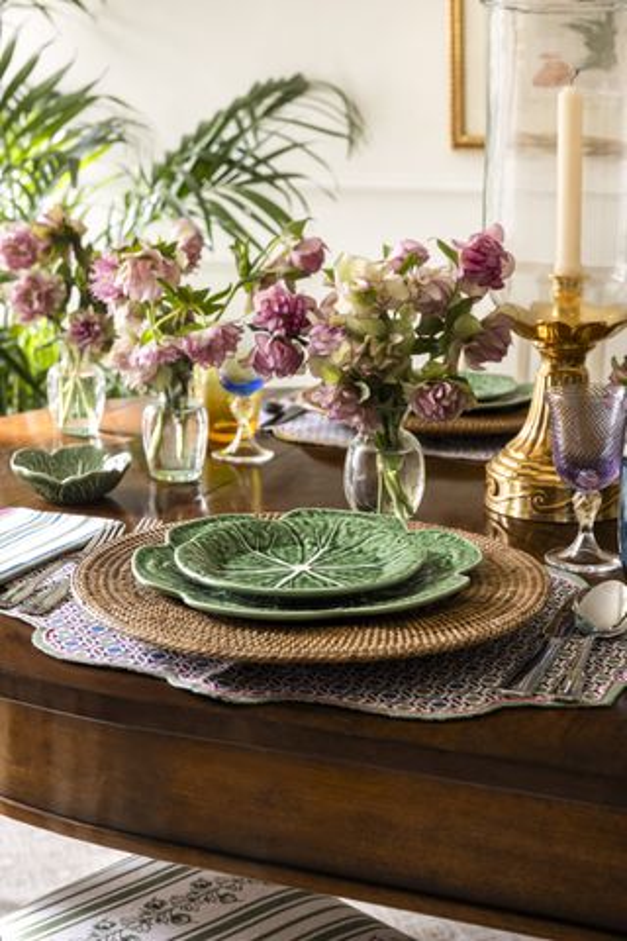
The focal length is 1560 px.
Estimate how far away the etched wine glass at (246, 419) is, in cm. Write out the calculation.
Edge pixels: (250, 368), (242, 465)
Real size ~ 13.7 cm
Size in the image = sqrt((250 - 242)**2 + (465 - 368)**2) = 97 px
Distance from the camera = focal length * real size / size in the image = 1560 * 13.7 / 97 = 220.3 cm
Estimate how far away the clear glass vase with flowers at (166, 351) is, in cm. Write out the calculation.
Edge pixels: (116, 248), (195, 481)
Real size ~ 30.3 cm
Size in the image = sqrt((195 - 116)**2 + (481 - 248)**2) = 246 px
Distance from the camera = focal length * real size / size in the image = 1560 * 30.3 / 246 = 192.1 cm
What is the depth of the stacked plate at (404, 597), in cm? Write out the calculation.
Edge pixels: (130, 560), (468, 584)
Real size ~ 31.9 cm
Size in the image = sqrt((468 - 130)**2 + (584 - 560)**2) = 339 px
Distance from the camera = focal length * real size / size in the image = 1560 * 31.9 / 339 = 146.8 cm
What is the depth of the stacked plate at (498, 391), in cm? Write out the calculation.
Edge pixels: (469, 387), (531, 387)
Real size ~ 9.5 cm
Size in the image = 531 - 469 = 62 px
Distance from the camera = focal length * real size / size in the image = 1560 * 9.5 / 62 = 239.0 cm
